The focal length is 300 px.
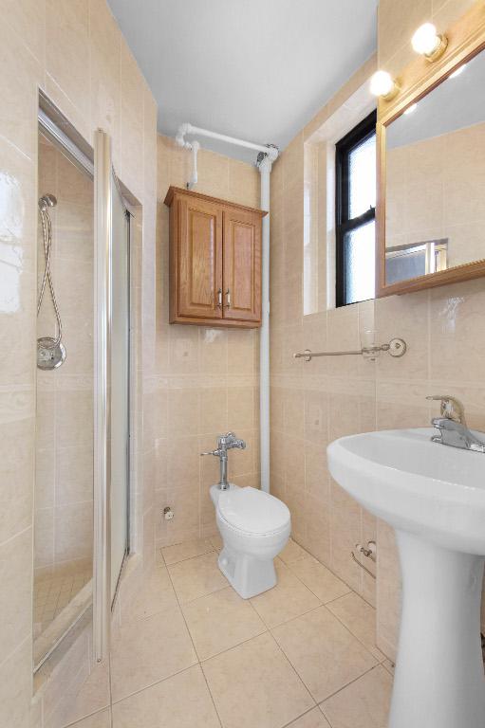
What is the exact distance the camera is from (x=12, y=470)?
755 mm

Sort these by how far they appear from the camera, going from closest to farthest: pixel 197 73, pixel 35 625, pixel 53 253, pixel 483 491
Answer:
pixel 483 491 < pixel 35 625 < pixel 53 253 < pixel 197 73

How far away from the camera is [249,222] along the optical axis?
188cm

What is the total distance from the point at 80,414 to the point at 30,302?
0.68 m

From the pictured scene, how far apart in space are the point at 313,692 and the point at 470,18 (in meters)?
2.06

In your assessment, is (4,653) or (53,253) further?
(53,253)

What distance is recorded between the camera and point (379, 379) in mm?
1177

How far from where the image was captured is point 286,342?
1936 millimetres

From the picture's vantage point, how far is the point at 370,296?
1.57 metres

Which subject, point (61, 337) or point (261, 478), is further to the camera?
point (261, 478)

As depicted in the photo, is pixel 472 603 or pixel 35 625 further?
pixel 35 625

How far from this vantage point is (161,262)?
1799 mm

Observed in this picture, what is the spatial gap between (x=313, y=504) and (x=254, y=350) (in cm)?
102

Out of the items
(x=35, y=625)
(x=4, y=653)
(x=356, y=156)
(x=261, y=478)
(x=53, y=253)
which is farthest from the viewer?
(x=261, y=478)

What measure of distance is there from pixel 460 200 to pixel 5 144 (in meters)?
1.22

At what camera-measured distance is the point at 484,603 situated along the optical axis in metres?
0.84

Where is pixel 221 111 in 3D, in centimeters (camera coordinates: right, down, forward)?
(-11, -138, 165)

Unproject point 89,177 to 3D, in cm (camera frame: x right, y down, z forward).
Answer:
(-54, -66, 106)

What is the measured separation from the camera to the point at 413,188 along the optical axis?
1.01 meters

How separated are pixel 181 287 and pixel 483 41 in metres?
1.38

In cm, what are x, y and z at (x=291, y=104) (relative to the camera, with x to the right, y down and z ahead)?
(26, -139, 162)

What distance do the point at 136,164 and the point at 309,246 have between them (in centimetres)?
101

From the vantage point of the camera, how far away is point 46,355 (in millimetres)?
1273
